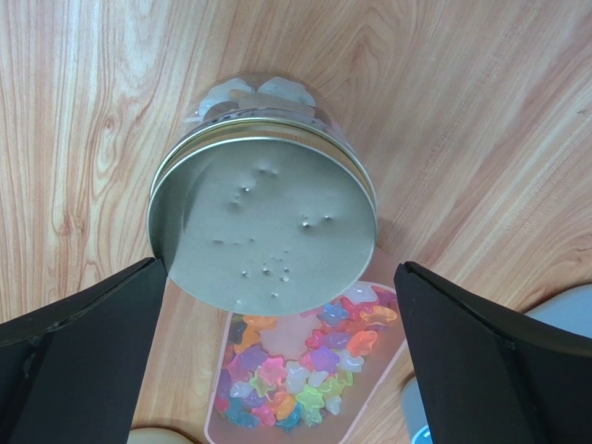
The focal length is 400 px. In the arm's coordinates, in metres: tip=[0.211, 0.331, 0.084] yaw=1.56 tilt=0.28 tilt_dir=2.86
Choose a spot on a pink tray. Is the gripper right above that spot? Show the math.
Pink tray: at (337, 423)
Spot straight below the gripper: (279, 262)
Offset right in the image ≈ 0.042 m
Offset up in the image ≈ -0.195 m
Image right, in the arm's axes = (cos(yaw), sin(yaw)) = (cos(1.56), sin(1.56)) = (0.011, 1.000)
Image up, in the arm's axes = (-sin(yaw), cos(yaw)) = (-1.000, 0.011)
Move = offset right · image right + offset up · image up = 0.042 · (0.011, 1.000) + (-0.195) · (-1.000, 0.011) = (0.195, 0.040) m
Target = tip + move = (0.211, 0.331) + (0.195, 0.040) = (0.406, 0.371) m
Distance to move = √(0.195² + 0.040²) = 0.199 m
Lined up (within 0.02 m)? 0.199 ≥ 0.02, so no
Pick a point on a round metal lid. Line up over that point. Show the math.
Round metal lid: at (263, 211)
Spot straight below the gripper: (279, 262)
Offset right in the image ≈ -0.005 m
Offset up in the image ≈ 0.023 m
Image right, in the arm's axes = (cos(yaw), sin(yaw)) = (cos(1.56), sin(1.56)) = (0.011, 1.000)
Image up, in the arm's axes = (-sin(yaw), cos(yaw)) = (-1.000, 0.011)
Move = offset right · image right + offset up · image up = -0.005 · (0.011, 1.000) + 0.023 · (-1.000, 0.011) = (-0.023, -0.005) m
Target = tip + move = (0.211, 0.331) + (-0.023, -0.005) = (0.188, 0.326) m
Distance to move = √((-0.023)² + (-0.005)²) = 0.024 m
Lined up before moving (within 0.02 m)? 0.024 ≥ 0.02, so no
